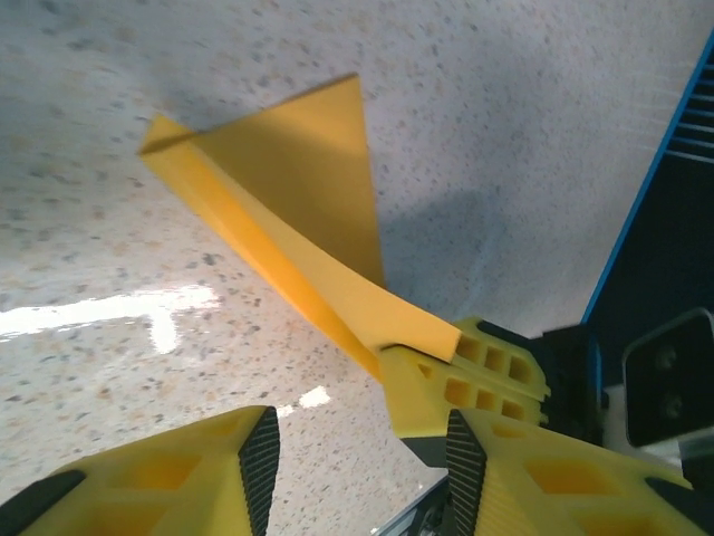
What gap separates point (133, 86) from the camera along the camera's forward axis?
107 millimetres

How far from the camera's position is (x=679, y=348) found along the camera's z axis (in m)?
0.148

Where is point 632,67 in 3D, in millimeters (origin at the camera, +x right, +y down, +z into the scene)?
(224, -163, 350)

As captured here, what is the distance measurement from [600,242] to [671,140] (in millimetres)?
188

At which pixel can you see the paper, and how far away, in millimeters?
[302,189], 157 millimeters

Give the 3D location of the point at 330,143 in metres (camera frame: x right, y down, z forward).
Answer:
(-0.010, -0.045, 0.158)

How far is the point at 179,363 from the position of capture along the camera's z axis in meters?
0.150

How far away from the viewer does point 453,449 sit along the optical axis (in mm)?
88

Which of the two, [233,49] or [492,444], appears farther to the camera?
[233,49]

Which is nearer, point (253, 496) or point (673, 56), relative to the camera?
point (253, 496)

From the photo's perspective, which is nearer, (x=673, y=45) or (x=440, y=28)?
(x=440, y=28)

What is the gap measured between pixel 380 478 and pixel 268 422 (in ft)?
0.876

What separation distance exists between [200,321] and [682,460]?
166 mm

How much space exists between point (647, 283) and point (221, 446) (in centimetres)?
67.7

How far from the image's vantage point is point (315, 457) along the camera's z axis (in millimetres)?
239

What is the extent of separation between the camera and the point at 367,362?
192mm

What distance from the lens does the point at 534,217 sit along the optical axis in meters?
0.329

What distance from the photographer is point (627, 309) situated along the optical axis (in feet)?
2.015
